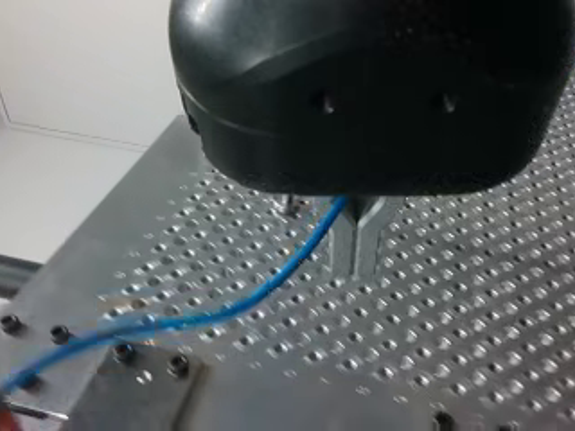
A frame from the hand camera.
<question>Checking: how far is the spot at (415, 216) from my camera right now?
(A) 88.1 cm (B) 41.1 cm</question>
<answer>(B) 41.1 cm</answer>
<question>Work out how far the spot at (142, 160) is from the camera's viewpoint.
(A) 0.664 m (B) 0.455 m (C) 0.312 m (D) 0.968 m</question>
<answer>(B) 0.455 m</answer>
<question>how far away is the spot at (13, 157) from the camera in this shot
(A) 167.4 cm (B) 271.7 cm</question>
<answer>(A) 167.4 cm</answer>
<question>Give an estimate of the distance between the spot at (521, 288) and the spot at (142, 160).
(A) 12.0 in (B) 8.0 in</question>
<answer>(A) 12.0 in</answer>
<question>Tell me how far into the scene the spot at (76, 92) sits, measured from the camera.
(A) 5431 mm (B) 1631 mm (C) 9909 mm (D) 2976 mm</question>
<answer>(B) 1631 mm</answer>
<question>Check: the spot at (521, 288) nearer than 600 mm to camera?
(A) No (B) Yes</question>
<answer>(B) Yes</answer>
